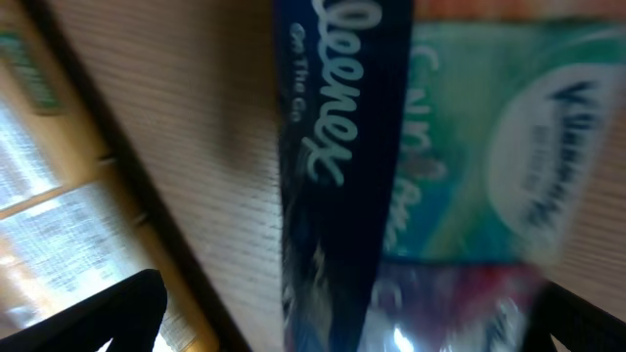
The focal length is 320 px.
Between the spot at column 374, row 232 and the spot at column 577, row 267, which is further from where the shot was taken?
The spot at column 577, row 267.
What is the distance between the camera and the spot at column 336, row 96?
7.0 cm.
Of the spot at column 165, row 93 and the spot at column 346, row 207, which one is farther from the camera?
The spot at column 165, row 93.
what depth is the spot at column 83, row 272 at
12.4 cm.
